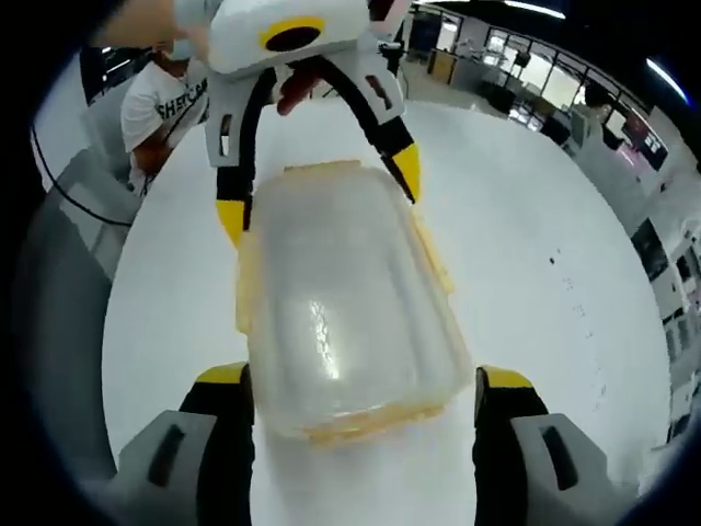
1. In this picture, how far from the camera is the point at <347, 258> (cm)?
approximately 12.4 centimetres
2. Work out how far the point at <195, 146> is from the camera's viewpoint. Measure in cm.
approximately 32.5 centimetres
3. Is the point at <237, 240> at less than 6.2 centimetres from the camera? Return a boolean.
false
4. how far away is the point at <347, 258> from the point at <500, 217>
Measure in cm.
approximately 24.6 centimetres
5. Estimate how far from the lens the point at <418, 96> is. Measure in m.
approximately 2.623 metres
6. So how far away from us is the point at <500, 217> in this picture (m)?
approximately 0.263 metres
